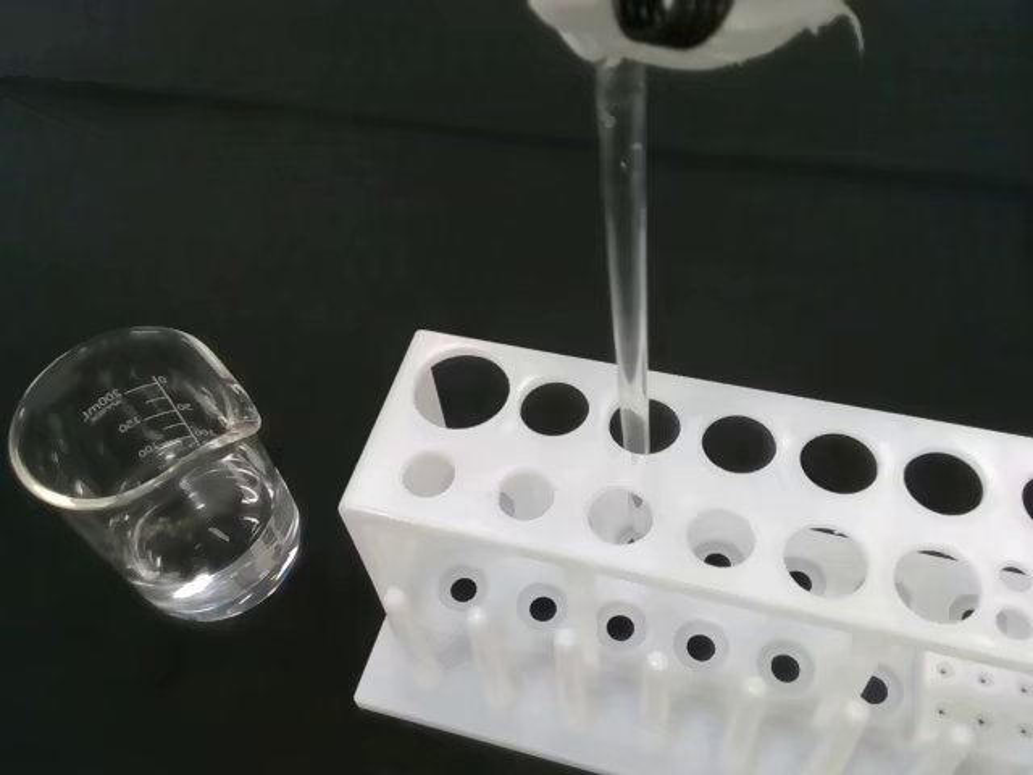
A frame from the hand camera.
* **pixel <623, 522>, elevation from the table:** 74mm
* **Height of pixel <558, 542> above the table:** 88mm
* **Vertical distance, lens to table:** 343mm
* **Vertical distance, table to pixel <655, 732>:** 17mm
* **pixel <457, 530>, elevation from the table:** 86mm
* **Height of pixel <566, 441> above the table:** 87mm
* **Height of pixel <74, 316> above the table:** 0mm
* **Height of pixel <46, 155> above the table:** 0mm
